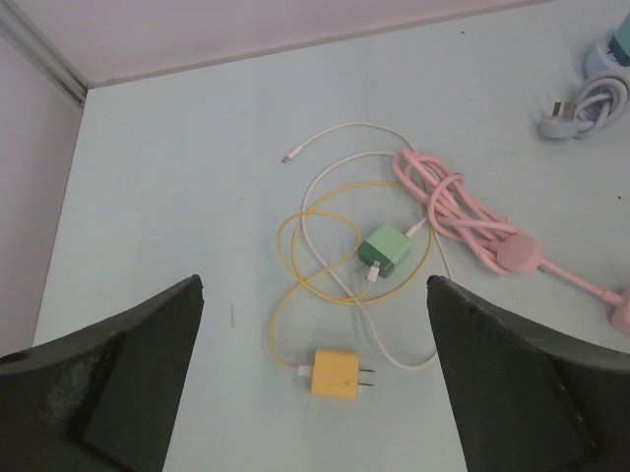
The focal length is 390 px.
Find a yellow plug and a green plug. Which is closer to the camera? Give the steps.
Yellow plug: pixel (335, 374), depth ≈ 35.3 cm
Green plug: pixel (386, 251), depth ≈ 39.1 cm
Comparison: 35.3 < 39.1
Closer to the camera: yellow plug
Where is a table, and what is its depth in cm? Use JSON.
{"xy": [148, 197], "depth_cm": 49.9}
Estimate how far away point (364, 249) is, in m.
0.40
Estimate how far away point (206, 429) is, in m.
0.38
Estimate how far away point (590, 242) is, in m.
0.39
